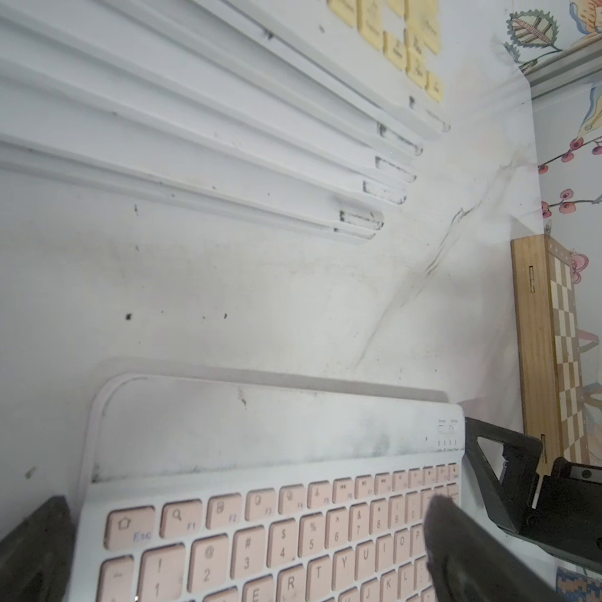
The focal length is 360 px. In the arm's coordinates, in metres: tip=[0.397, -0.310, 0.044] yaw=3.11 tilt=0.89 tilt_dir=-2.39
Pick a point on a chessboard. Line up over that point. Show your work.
Chessboard: at (542, 265)
Where the gripper would land: (194, 490)
Error right in the picture ≈ 0.385 m
Error up in the picture ≈ 0.125 m
Picture right, in the arm's axes = (cos(yaw), sin(yaw)) = (cos(3.11), sin(3.11)) = (-1.000, 0.032)
Picture up, in the arm's axes = (-sin(yaw), cos(yaw)) = (-0.032, -1.000)
Move = error right × picture right + error up × picture up = 0.385 × (-1.000, 0.032) + 0.125 × (-0.032, -1.000) = (-0.389, -0.113) m
Target = tip + move = (0.397, -0.310) + (-0.389, -0.113) = (0.008, -0.423) m
Distance to move = √((-0.389)² + (-0.113)²) = 0.405 m
Lined up before the move (within 0.02 m)? 0.405 ≥ 0.02, so no
